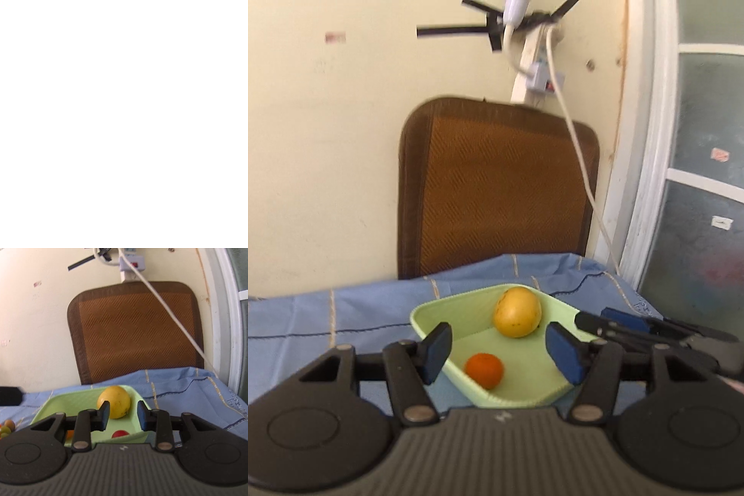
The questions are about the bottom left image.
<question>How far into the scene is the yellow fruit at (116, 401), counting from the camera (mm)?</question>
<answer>roughly 233 millimeters</answer>
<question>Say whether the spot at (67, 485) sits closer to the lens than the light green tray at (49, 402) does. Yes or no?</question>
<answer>yes</answer>
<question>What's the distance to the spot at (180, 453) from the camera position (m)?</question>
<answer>roughly 0.049 meters</answer>
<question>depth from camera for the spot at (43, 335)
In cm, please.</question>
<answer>roughly 39.3 centimeters</answer>
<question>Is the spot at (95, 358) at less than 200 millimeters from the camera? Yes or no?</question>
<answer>no</answer>
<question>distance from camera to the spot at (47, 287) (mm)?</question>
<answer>roughly 348 millimeters</answer>
